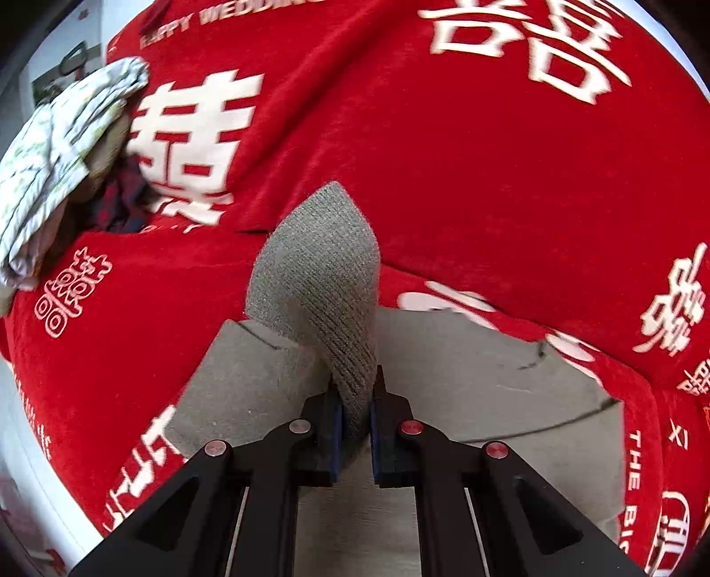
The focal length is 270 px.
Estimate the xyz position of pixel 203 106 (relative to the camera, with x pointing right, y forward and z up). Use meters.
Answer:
(-0.244, 0.299, 0.312)

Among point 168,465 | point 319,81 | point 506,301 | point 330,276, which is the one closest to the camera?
point 330,276

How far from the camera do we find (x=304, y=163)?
32.0 centimetres

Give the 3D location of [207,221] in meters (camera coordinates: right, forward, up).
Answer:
(-0.249, 0.393, 0.136)

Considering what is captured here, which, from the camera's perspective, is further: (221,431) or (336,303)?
(221,431)

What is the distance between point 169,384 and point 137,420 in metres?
0.06

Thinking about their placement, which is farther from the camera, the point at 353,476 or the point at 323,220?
the point at 353,476

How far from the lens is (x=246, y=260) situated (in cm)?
37.1

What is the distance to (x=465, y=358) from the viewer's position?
0.911 feet

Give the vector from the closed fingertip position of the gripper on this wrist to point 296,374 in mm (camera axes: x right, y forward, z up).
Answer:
(-56, 111, -31)

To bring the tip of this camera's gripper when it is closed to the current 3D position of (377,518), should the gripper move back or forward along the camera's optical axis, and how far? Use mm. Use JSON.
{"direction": "forward", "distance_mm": 31}

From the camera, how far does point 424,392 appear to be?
0.799ft

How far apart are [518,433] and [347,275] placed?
0.25 m

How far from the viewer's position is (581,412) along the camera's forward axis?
0.748 ft

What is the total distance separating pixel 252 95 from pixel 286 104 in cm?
7.0

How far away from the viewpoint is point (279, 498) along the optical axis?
48 millimetres

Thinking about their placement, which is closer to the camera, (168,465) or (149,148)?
(168,465)

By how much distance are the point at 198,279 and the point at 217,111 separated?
0.26 meters

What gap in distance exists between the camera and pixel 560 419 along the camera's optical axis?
225 millimetres

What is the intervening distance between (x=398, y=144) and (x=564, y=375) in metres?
0.34

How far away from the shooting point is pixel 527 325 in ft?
1.09

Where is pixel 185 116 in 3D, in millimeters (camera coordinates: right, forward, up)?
(-289, 311, 314)

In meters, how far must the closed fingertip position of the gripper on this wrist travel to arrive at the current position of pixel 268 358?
0.15

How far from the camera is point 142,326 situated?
0.851 ft

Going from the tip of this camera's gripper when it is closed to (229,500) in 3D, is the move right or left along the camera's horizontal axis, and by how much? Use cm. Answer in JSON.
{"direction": "left", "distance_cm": 3.4}

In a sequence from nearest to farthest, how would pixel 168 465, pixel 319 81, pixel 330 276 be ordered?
pixel 330 276
pixel 168 465
pixel 319 81

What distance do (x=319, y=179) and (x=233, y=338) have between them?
21.9cm
